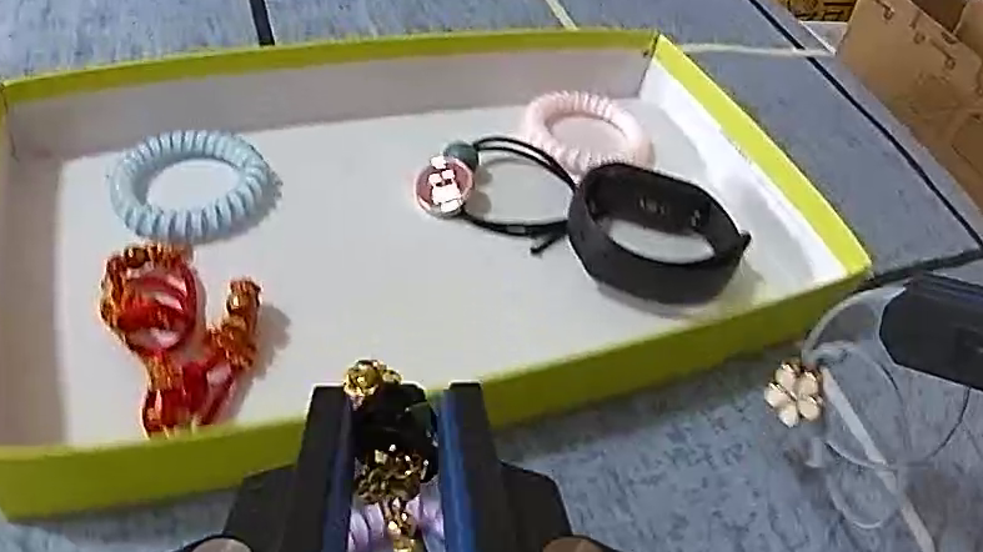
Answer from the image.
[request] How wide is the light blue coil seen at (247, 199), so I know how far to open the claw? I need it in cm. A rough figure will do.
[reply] 6 cm.
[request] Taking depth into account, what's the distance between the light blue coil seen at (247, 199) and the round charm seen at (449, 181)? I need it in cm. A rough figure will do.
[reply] 7 cm.
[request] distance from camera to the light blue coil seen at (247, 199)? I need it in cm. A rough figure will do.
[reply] 25 cm.
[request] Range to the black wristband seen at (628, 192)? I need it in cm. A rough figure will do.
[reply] 26 cm.
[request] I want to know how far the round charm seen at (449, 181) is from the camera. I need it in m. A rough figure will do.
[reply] 0.26 m.
